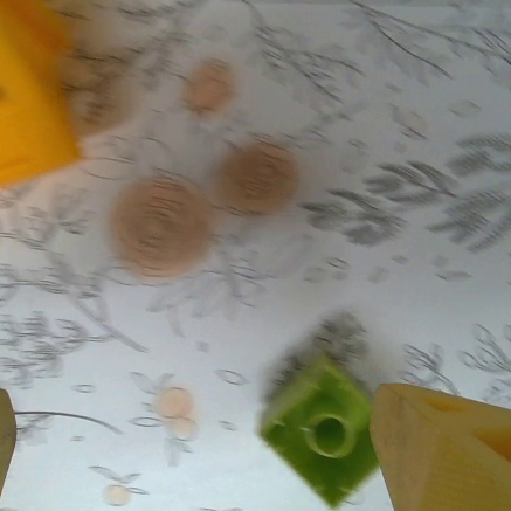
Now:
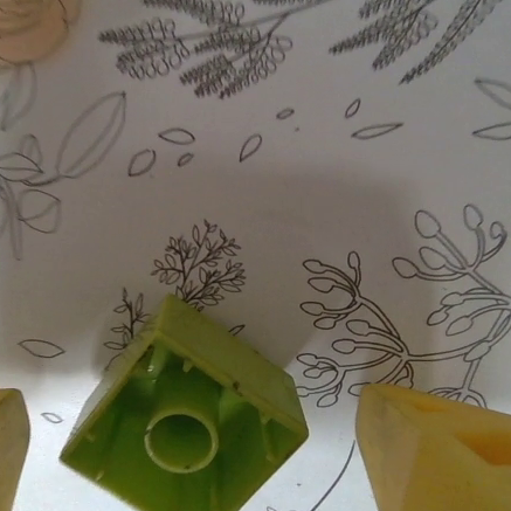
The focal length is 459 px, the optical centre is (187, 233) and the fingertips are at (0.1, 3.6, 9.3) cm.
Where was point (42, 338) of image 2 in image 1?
[236, 371]
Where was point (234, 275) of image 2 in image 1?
[360, 348]
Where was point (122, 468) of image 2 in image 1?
[292, 448]
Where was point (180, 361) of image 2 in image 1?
[336, 383]
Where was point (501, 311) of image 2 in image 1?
out of view
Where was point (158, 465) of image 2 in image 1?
[313, 450]
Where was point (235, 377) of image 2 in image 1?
[365, 401]
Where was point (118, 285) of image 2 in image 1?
[288, 345]
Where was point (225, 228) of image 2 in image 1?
[358, 319]
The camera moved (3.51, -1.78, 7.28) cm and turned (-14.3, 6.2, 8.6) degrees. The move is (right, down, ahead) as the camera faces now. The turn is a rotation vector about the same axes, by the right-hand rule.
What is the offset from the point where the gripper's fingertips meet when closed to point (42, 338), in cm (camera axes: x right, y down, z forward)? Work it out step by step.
Match in image 1: (236, 371)
Lens distortion: small
With the camera's turn undone = (236, 371) rotated by (14.3, -6.2, -8.6) degrees = (196, 248)
Shift in x = 196 − 42 = 154 px
Pixels from centre = 196 − 187 = 9 px
Depth = (focal length × move right − pixels from centre × move ahead) ÷ shift = (459 × 3.51 − 9 × 7.28) ÷ 154 = (1611.09 − 65.52) ÷ 154 = 1545.57 ÷ 154 = 10.0 cm
Right of the camera = (x − centre x) × depth ÷ focal length = (42 − 187) × 10.0 ÷ 459 = -3.2 cm
Down from the camera = (y − centre y) × depth ÷ focal length = (338 − 233) × 10.0 ÷ 459 = 2.3 cm
Offset = (right, down, depth) − fingertips = (-3.2, 2.3, 10.0) − (0.1, 3.6, 9.3) = (-3.3, -1.3, 0.7) cm
If I closed now, would that point be between the fingertips? maybe
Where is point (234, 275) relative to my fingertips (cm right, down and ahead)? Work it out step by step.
Match in image 1: (360, 348)
Lens distortion: small
With the camera's turn undone = (360, 348) rotated by (14.3, -6.2, -8.6) degrees = (308, 208)
Shift in x = 308 − 234 = 74 px
Pixels from centre = 308 − 187 = 121 px
Depth = (focal length × move right − pixels from centre × move ahead) ÷ shift = (459 × 3.51 − 121 × 7.28) ÷ 74 = (1611.09 − 880.88) ÷ 74 = 730.21 ÷ 74 = 9.9 cm
Right of the camera = (x − centre x) × depth ÷ focal length = (234 − 187) × 9.9 ÷ 459 = 1.0 cm
Down from the camera = (y − centre y) × depth ÷ focal length = (275 − 233) × 9.9 ÷ 459 = 0.9 cm
Offset = (right, down, depth) − fingertips = (1.0, 0.9, 9.9) − (0.1, 3.6, 9.3) = (0.9, -2.7, 0.6) cm
If I closed now, would that point be between the fingertips? no
